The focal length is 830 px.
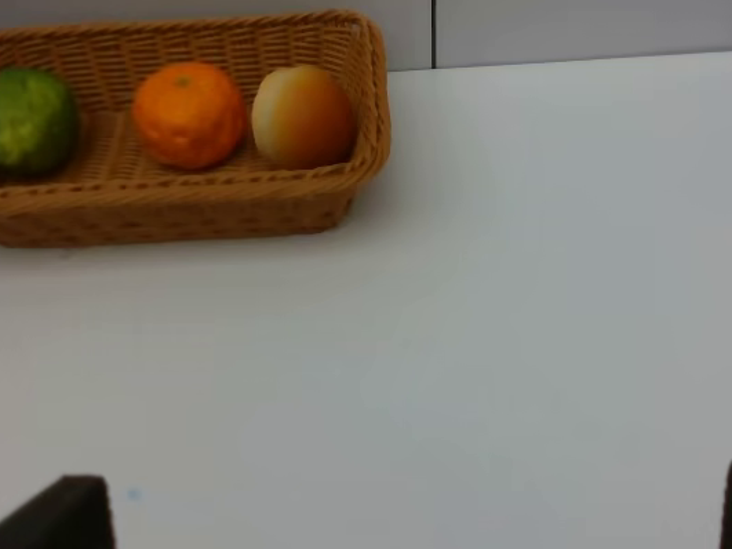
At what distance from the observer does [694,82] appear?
635 mm

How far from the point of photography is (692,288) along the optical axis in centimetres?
49.2

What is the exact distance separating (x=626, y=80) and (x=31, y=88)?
1.403 ft

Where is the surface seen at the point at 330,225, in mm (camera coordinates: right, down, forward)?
(-23, -32, 544)

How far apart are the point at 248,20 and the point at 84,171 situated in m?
0.158

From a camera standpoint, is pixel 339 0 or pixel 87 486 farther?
pixel 339 0

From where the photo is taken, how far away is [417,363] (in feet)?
1.544

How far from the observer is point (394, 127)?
24.68 inches

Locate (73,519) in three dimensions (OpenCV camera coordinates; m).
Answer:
(-0.037, 0.031, 0.106)

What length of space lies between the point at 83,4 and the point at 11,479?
0.358 metres

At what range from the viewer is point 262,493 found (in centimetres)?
42.2

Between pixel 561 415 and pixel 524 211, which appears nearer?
pixel 561 415

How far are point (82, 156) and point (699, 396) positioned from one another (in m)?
0.437

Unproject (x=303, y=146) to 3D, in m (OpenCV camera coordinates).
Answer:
(-0.040, -0.082, 0.536)

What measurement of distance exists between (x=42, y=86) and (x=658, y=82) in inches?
17.43

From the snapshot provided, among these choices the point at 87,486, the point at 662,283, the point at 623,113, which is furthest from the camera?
the point at 623,113

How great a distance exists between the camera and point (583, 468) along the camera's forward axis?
16.34 inches

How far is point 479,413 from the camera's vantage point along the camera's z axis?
17.44 inches

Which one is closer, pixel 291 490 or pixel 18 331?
pixel 291 490

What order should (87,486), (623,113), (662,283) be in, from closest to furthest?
(87,486)
(662,283)
(623,113)

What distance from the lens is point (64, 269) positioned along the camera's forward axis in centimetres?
54.9

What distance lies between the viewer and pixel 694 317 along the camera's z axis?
47.6 cm
